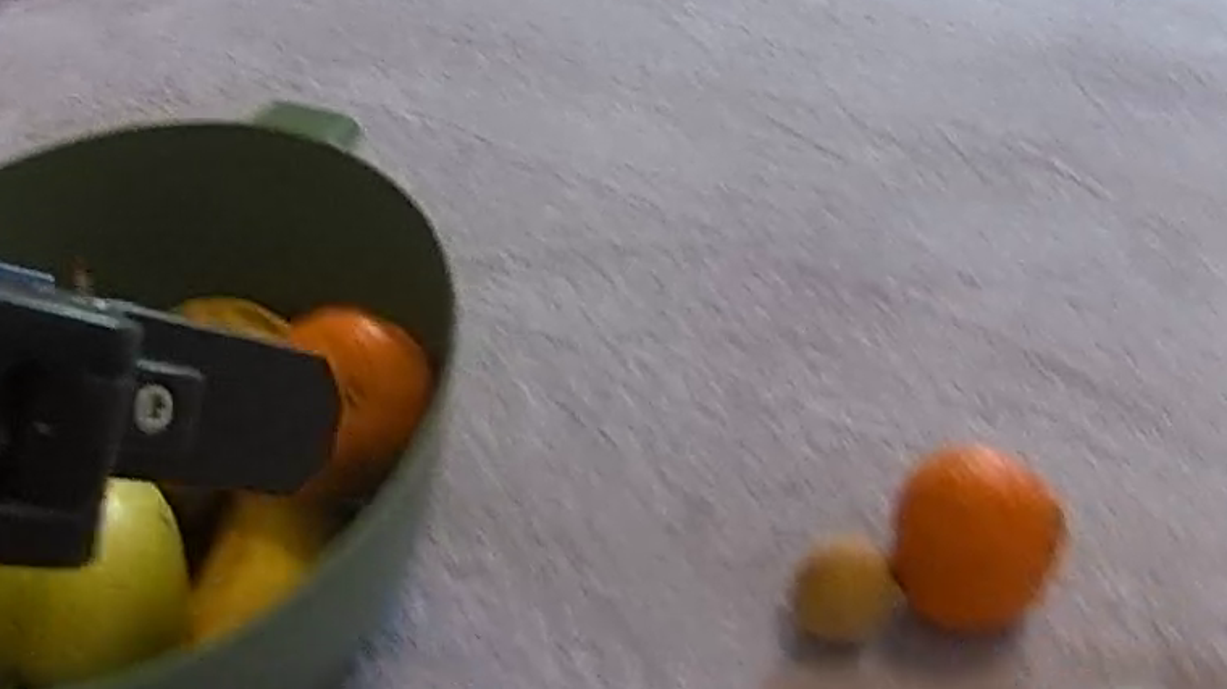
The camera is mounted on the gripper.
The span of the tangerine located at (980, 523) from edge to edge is 4 cm.
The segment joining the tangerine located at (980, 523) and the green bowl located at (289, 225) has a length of 21 cm.
